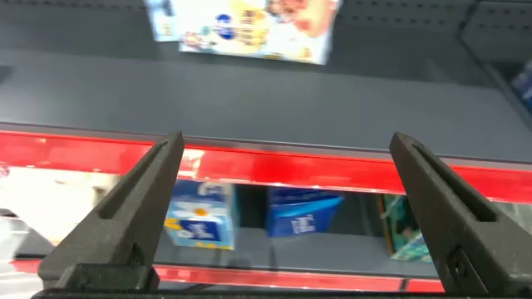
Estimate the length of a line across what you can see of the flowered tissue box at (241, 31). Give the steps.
Real size ≈ 19.6 cm
Endpoints: (182, 31), (331, 31)
Size in the image = 331 - 182 = 149 px
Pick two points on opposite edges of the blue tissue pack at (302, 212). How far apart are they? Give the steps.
Real size ≈ 14.8 cm
Endpoints: (268, 212), (336, 212)
Size in the image = 336 - 268 = 68 px
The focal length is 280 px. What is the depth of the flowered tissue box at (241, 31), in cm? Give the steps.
Distance = focal length * real size / size in the image = 280 * 19.6 / 149 = 36.8 cm
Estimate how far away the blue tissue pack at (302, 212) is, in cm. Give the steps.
Distance = focal length * real size / size in the image = 280 * 14.8 / 68 = 60.9 cm
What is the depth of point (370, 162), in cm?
28.1
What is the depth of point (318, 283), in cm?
60.5
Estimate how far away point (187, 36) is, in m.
0.371
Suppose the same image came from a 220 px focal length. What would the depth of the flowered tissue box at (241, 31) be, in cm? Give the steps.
Distance = focal length * real size / size in the image = 220 * 19.6 / 149 = 28.9 cm
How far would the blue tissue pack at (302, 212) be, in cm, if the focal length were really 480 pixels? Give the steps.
Distance = focal length * real size / size in the image = 480 * 14.8 / 68 = 104.5 cm
